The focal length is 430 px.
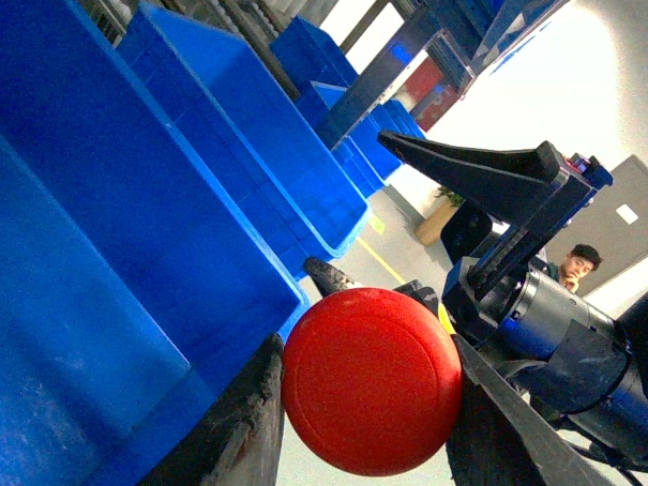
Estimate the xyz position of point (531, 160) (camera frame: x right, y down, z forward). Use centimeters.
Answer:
(10.1, -4.0, 20.6)

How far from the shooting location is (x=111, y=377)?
39.9 centimetres

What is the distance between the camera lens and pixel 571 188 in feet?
0.598

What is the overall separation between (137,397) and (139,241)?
15.8 centimetres

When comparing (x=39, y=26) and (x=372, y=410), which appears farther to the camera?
(x=39, y=26)

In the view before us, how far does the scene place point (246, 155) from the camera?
549 mm

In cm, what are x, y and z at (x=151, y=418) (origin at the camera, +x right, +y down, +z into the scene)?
(-16.0, 16.3, 39.1)

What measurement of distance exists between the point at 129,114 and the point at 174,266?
0.155m

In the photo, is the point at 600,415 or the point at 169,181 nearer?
the point at 600,415

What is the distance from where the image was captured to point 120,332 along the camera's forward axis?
0.435 meters

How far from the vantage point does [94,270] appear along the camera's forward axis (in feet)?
1.495

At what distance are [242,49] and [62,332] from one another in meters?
0.614

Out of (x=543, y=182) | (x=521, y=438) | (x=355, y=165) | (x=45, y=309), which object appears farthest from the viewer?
(x=355, y=165)

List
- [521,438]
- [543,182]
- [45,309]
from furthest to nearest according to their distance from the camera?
[45,309], [543,182], [521,438]

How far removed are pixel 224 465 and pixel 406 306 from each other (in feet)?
0.148

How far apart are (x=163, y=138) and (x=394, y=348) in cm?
38.2

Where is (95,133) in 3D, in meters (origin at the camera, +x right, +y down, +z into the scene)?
(-0.227, -0.109, 0.426)

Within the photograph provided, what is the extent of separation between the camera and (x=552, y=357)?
0.699 ft

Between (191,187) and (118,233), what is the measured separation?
0.110 meters

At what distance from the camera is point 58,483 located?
1.034 ft

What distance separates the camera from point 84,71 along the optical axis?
1.339ft

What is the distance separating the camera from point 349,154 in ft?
3.283
